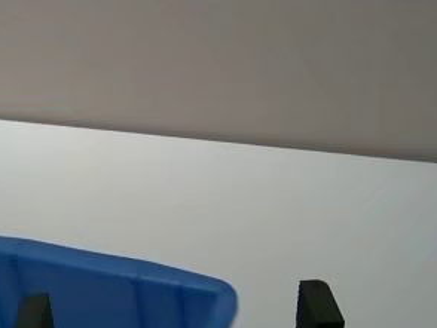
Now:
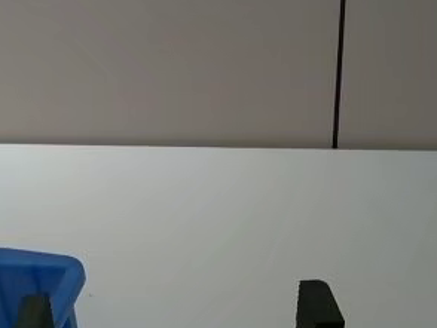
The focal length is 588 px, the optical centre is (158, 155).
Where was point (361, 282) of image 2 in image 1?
out of view
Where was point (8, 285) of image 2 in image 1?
[148, 304]
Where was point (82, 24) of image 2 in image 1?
[224, 14]
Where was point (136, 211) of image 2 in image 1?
[272, 223]
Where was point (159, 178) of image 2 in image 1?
[297, 188]
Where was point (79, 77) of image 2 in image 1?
[215, 71]
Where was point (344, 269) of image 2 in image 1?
out of view
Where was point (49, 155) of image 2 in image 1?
[176, 151]
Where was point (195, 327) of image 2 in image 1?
out of view
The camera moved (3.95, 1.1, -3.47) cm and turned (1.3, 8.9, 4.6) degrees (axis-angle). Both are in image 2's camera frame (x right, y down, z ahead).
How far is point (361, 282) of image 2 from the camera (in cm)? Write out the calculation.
In image 1: out of view, so can't triangulate
Depth ≈ 38.7 cm
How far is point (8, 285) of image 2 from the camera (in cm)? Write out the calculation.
In image 1: (148, 304)
Lens distortion: small
Corrected for the turn = (148, 304) rotated by (-1.3, -8.9, -4.6) degrees = (68, 324)
Disparity in x = 68 − 8 = 60 px
Pixels from centre = 68 − 158 = -90 px
Depth = (focal length × move right − pixels from centre × move ahead) ÷ disparity = (588 × 3.95 − (-90) × (-3.47)) ÷ 60 = (2322.6 − 312.3) ÷ 60 = 2010.3 ÷ 60 = 33.5 cm
